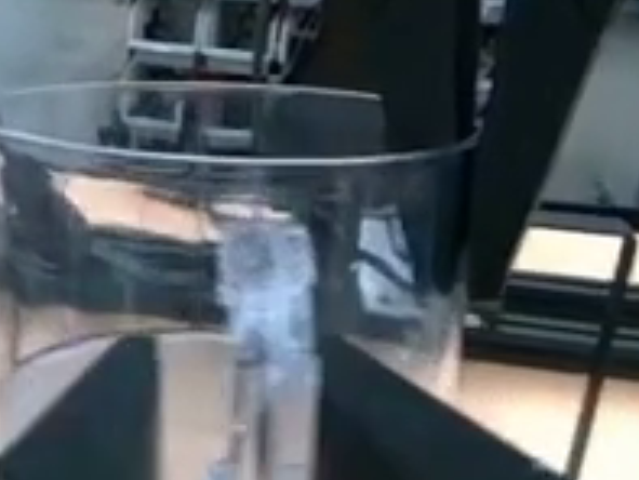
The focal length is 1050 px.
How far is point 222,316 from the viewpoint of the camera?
0.119m

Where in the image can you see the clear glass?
(205, 371)

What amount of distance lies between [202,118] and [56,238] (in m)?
0.044

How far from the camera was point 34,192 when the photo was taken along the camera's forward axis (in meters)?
0.121

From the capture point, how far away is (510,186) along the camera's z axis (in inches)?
5.27

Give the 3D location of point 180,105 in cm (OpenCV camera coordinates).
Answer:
(-2.2, -2.1, 15.8)

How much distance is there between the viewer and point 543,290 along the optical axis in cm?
61.5

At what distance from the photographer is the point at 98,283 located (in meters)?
0.120

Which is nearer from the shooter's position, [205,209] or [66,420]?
[66,420]

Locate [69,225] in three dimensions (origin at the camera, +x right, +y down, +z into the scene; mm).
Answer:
(-29, -2, 119)

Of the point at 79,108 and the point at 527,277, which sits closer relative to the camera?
the point at 79,108

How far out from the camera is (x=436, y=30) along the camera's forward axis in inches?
5.55

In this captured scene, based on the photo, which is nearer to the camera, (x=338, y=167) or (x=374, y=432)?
(x=374, y=432)

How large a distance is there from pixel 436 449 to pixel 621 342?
0.519m

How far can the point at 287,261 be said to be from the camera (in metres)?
0.120

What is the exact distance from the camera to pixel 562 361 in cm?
57.1

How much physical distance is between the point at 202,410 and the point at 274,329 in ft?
0.040

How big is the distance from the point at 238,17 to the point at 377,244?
6.845 feet
